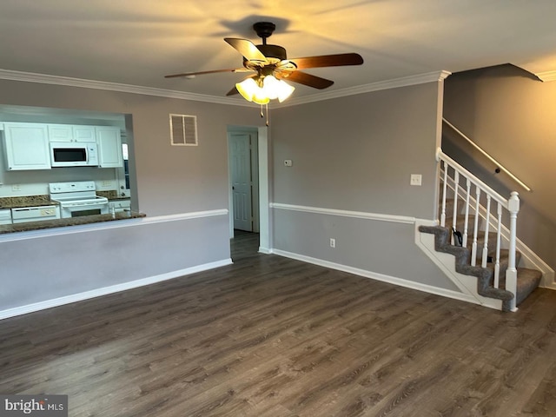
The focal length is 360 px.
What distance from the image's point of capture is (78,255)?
12.9 ft

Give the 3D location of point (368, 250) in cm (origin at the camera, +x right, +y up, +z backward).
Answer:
(116, -54, -461)

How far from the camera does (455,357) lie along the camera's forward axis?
275cm

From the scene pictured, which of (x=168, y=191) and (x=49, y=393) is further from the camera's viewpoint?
(x=168, y=191)

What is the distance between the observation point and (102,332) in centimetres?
324

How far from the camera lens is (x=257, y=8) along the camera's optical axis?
205 cm

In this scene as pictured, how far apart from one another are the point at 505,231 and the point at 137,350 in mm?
4253

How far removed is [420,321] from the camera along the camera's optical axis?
132 inches

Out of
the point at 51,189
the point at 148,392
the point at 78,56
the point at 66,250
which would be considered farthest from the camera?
the point at 51,189

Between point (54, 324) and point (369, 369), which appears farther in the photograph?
point (54, 324)

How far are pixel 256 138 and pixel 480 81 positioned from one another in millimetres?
3841

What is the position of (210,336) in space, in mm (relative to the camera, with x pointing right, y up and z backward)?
(-586, -1116, -3139)

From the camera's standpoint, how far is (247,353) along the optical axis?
2.87 metres

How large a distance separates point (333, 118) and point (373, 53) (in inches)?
69.3

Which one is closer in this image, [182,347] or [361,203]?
[182,347]

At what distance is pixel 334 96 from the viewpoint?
15.3 feet

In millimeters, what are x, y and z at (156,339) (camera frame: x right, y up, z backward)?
(-1044, -1127, -3105)

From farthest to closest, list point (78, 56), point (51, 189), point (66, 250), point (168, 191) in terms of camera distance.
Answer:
point (51, 189) > point (168, 191) > point (66, 250) > point (78, 56)

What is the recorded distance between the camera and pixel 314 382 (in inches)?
97.7

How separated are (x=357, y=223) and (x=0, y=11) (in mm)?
3942

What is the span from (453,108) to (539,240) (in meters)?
1.93

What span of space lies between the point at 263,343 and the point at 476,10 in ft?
9.11

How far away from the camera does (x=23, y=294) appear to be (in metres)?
3.63
